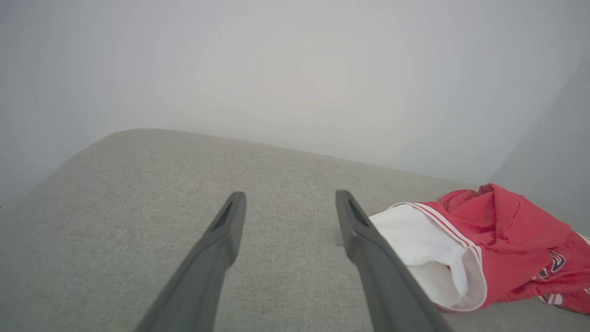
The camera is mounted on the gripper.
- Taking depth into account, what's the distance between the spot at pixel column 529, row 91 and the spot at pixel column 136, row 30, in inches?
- The distance is about 37.7 in.
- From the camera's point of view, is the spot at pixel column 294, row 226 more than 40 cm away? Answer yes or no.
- no
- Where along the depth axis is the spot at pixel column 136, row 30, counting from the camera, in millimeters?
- Maybe 447 mm.
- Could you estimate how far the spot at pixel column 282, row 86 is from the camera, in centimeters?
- Estimated at 52.6 cm.
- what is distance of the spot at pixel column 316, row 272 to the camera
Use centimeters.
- I'd say 21.6 cm.
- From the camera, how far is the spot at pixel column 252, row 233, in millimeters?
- 242 mm from the camera.
